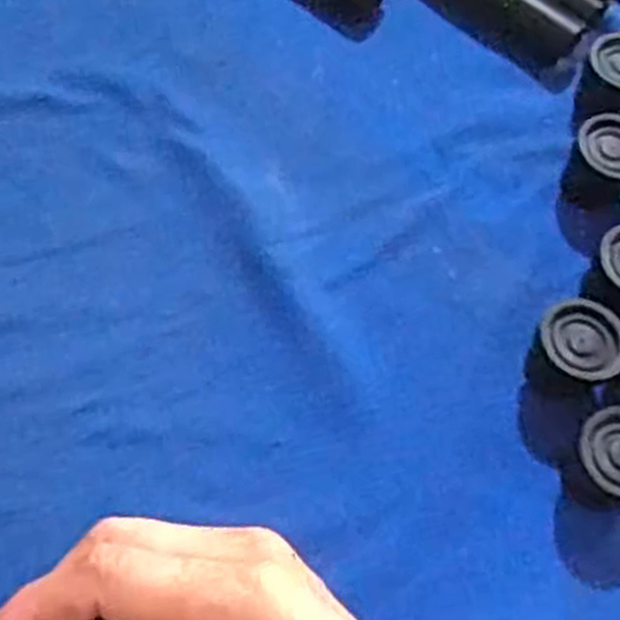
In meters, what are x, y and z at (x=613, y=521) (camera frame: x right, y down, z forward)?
(0.121, 0.084, 0.388)

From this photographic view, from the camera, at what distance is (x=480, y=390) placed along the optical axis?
40.3cm

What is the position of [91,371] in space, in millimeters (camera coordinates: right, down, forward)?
(-93, 26, 391)

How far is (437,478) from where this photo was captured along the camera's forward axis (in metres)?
0.384

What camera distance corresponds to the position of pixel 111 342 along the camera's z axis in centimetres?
39.8

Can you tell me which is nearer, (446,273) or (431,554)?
(431,554)

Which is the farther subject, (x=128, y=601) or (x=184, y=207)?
(x=184, y=207)

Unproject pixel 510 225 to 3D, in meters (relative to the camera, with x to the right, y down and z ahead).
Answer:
(0.093, -0.040, 0.438)

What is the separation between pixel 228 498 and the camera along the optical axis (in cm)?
37.5

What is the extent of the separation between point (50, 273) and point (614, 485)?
0.818 feet

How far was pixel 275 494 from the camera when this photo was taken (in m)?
0.376

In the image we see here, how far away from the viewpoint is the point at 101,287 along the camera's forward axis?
0.408 metres

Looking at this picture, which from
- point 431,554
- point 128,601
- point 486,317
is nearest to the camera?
point 128,601

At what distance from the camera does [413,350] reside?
1.330 feet

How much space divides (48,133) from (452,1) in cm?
22.2

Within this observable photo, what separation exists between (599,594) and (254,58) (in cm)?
28.9

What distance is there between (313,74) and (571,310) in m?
0.172

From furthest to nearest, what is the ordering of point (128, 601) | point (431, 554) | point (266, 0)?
point (266, 0) → point (431, 554) → point (128, 601)

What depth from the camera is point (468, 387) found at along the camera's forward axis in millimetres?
402

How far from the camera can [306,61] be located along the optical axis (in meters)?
0.463

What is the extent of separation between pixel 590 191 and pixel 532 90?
6.3 centimetres

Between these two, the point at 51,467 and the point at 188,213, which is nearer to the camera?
the point at 51,467

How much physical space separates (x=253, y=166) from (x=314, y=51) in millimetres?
80
